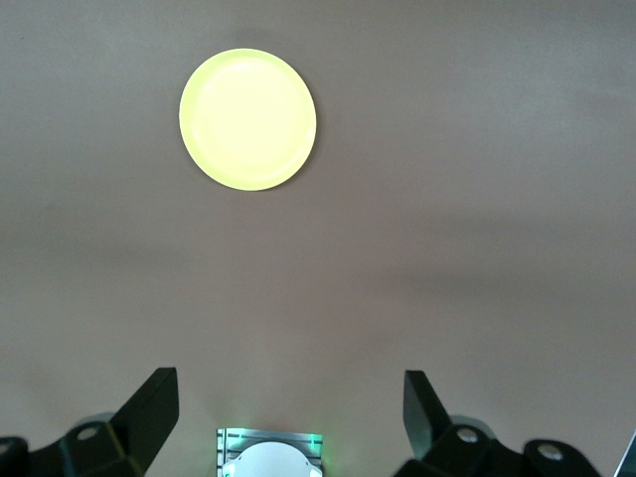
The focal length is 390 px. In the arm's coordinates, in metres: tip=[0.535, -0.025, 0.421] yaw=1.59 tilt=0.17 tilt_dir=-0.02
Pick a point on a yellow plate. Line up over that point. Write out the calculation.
Yellow plate: pixel (247, 119)
Going straight down, the gripper lands at: (311, 199)
Gap right in the picture ≈ -0.088 m
Gap up in the picture ≈ 0.115 m
Picture right, in the arm's axes = (cos(yaw), sin(yaw)) = (cos(1.59), sin(1.59)) = (-0.019, 1.000)
Picture up, in the arm's axes = (-sin(yaw), cos(yaw)) = (-1.000, -0.019)
Move = gap right × picture right + gap up × picture up = -0.088 × (-0.019, 1.000) + 0.115 × (-1.000, -0.019) = (-0.113, -0.090) m
New position = tip + move = (0.535, -0.025) + (-0.113, -0.090) = (0.422, -0.115) m
Length of the move = √((-0.113)² + (-0.090)²) = 0.144 m
Already lined up (within 0.02 m)? 0.144 ≥ 0.02, so no
